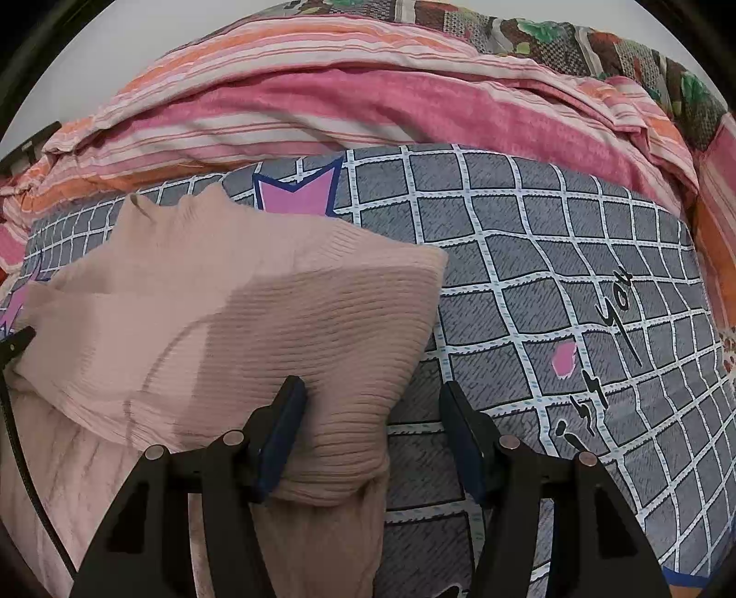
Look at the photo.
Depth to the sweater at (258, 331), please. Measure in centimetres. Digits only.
12.7
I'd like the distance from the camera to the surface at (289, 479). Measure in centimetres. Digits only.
8.2
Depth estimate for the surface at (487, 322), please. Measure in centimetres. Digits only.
14.5
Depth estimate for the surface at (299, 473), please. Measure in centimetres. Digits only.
8.3
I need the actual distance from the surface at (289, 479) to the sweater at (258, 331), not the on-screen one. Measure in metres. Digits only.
0.071
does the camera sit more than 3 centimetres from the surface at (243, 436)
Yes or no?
Yes
